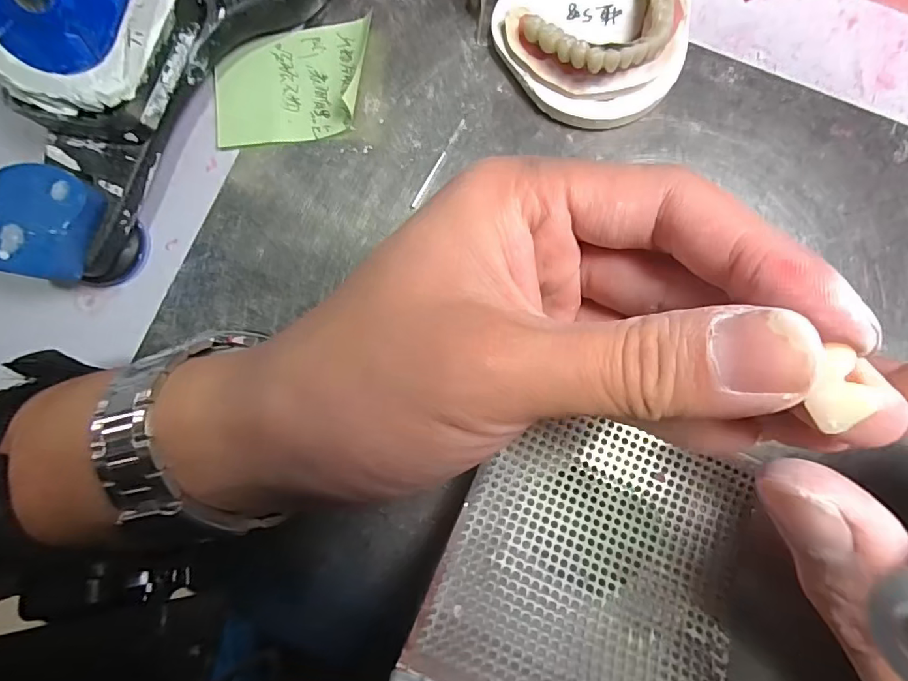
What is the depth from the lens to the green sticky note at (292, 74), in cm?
22.0
